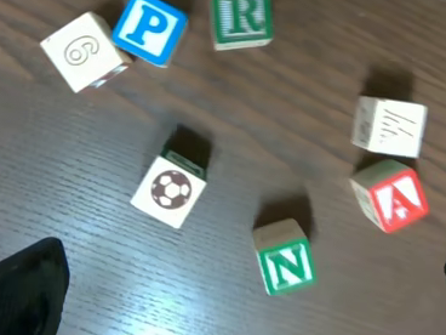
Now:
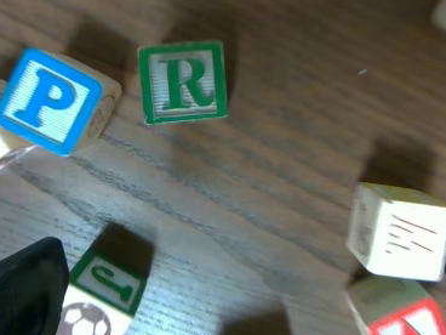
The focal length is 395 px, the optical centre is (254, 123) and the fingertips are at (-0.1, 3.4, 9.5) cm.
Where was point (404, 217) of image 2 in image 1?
[393, 111]
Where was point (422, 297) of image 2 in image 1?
[406, 169]
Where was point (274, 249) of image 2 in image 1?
[298, 147]
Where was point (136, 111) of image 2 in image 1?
[199, 41]
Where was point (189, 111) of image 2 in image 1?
[246, 34]
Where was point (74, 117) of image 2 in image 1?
[167, 38]
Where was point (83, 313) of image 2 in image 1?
[172, 178]
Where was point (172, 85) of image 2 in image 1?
[234, 16]
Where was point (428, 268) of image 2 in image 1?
[410, 148]
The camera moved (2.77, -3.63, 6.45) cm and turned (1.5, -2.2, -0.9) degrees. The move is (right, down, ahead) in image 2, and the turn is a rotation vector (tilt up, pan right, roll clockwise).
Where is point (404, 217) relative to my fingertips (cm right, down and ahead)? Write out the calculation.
Match in image 1: (393, 111)
Lens distortion: small
Without the rotation = (393, 111) rotated by (-1.5, 2.2, 0.9) degrees = (410, 124)
Parallax in y = 124 - 217 = -93 px
Pixels from centre = 124 - 123 = 1 px
Depth = (focal length * move down - pixels from centre * move ahead) / parallax = (395 * (-3.63) - 1 * 6.45) / (-93) = (-1433.85 - 6.45) / (-93) = -1440.3 / (-93) = 15.5 cm
Right of the camera = (x - centre x) * depth / focal length = (404 - 254) * 15.5 / 395 = 5.9 cm
Down from the camera = (y - centre y) * depth / focal length = (217 - 123) * 15.5 / 395 = 3.7 cm
From the fingertips = (right, down, depth) - fingertips = (5.9, 3.7, 15.5) - (-0.1, 3.4, 9.5) = (6.0, 0.3, 6.0) cm
Between the fingers? no
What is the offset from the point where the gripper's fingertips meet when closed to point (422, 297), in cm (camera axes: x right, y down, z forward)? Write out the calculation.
Match in image 1: (406, 169)
Lens distortion: small
Without the rotation = (406, 169) rotated by (-1.5, 2.2, 0.9) degrees = (423, 183)
Parallax in y = 183 - 297 = -114 px
Pixels from centre = 183 - 123 = 60 px
Depth = (focal length * move down - pixels from centre * move ahead) / parallax = (395 * (-3.63) - 60 * 6.45) / (-114) = (-1433.85 - 387) / (-114) = -1820.85 / (-114) = 16.0 cm
Right of the camera ~ 6.9 cm
Down from the camera ~ 7.2 cm
From the fingertips = (right, down, depth) - fingertips = (6.9, 7.2, 16.0) - (-0.1, 3.4, 9.5) = (7.0, 3.8, 6.5) cm
Between the fingers? no
